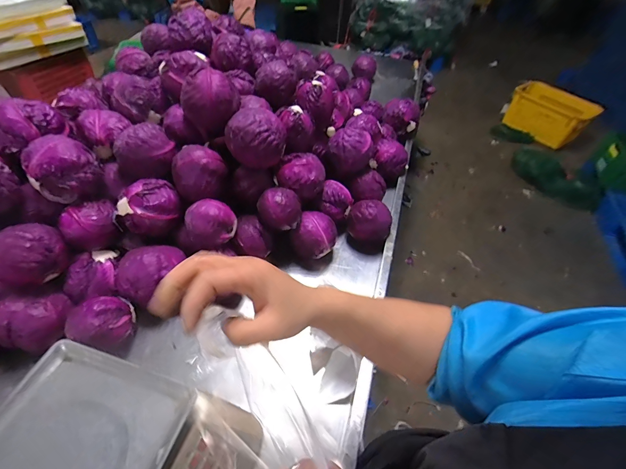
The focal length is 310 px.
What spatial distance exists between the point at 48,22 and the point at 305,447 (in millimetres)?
2655

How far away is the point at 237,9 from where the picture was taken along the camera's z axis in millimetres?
1423

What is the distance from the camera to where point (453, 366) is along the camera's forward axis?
0.289 meters

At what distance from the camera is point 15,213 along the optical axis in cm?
58.4

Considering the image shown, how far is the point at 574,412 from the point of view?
0.189m

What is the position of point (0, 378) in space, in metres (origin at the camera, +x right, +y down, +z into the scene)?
(-0.558, 0.258, 0.545)

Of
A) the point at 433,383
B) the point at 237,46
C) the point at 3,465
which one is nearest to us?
the point at 433,383

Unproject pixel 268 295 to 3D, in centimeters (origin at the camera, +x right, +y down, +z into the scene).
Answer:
(-3.3, 4.6, 22.9)

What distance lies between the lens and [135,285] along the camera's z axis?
561 mm

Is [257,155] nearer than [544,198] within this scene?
Yes

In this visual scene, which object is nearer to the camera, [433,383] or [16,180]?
[433,383]

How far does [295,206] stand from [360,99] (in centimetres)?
68.1

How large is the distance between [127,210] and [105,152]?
166 mm

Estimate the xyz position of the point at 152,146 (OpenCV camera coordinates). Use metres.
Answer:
(-0.311, -0.171, 0.593)

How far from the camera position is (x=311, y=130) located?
0.705 metres

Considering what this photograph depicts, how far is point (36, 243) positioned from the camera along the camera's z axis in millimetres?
511

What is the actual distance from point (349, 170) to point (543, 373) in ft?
1.976

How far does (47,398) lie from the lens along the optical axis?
0.431 meters

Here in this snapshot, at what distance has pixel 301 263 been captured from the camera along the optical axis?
72.9cm

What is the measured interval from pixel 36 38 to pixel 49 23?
143mm

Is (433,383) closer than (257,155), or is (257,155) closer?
(433,383)

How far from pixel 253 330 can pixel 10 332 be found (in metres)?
0.540

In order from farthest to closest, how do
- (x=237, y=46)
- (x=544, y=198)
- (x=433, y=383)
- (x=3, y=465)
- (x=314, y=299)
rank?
(x=544, y=198) → (x=237, y=46) → (x=3, y=465) → (x=433, y=383) → (x=314, y=299)
